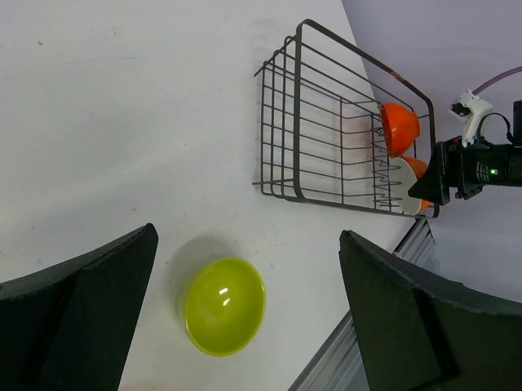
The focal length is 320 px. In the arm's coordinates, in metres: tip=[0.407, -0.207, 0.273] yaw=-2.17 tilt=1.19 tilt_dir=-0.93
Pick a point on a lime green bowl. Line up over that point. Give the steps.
Lime green bowl: pixel (223, 299)
Where the gripper would land: (106, 246)
Gap right in the image ≈ 0.144 m
Gap up in the image ≈ -0.063 m
Image right, in the arm's axes = (cos(yaw), sin(yaw)) = (cos(-2.17), sin(-2.17)) = (-0.564, -0.826)
Image up, in the arm's axes = (-sin(yaw), cos(yaw)) = (0.826, -0.564)
Move = gap right × image right + gap up × image up = 0.144 × (-0.564, -0.826) + (-0.063) × (0.826, -0.564) = (-0.133, -0.083) m
Target = tip + move = (0.407, -0.207) + (-0.133, -0.083) = (0.274, -0.290) m
Length of the move = √((-0.133)² + (-0.083)²) = 0.157 m
Already lined up (within 0.02 m)? 0.157 ≥ 0.02, so no
